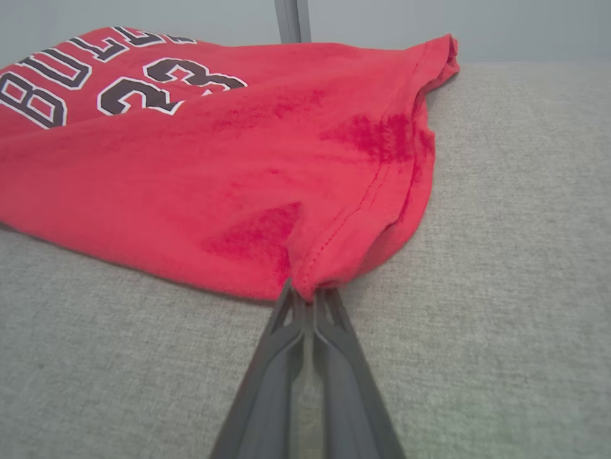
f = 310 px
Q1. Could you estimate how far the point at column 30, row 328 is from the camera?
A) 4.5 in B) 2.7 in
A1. A)

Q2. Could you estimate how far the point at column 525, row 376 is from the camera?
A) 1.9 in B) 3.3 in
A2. B)

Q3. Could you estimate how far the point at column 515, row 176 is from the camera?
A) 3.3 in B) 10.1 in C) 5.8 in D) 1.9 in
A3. C)

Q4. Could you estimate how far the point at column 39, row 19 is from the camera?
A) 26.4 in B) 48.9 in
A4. A)

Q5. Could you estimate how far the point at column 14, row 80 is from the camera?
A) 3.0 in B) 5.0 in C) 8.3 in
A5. C)

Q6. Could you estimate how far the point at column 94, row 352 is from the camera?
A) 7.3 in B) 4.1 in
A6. B)

